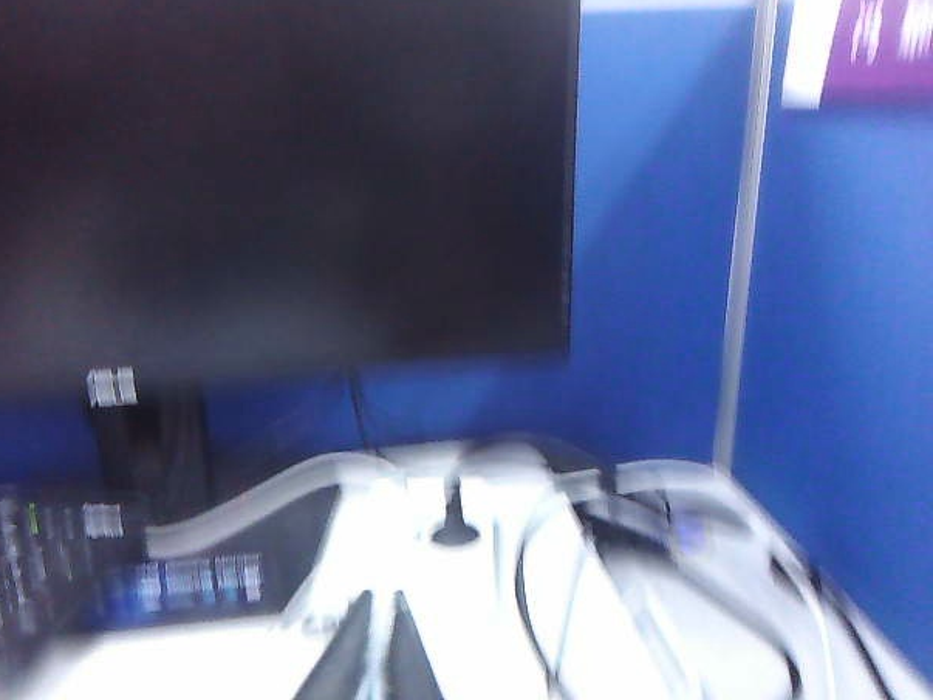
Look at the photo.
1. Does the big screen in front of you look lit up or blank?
Blank and dark
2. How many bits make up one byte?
Eight bits
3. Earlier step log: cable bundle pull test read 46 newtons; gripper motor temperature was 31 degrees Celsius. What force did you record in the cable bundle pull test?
I recorded 46 newtons in the cable bundle pull test.
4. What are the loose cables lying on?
A white desk
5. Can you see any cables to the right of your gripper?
Yes, there are several cables over on the right.
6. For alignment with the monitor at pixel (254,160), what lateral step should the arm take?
Left 11.4 centimeters
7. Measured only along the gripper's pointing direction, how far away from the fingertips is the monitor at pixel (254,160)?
34.9 centimeters
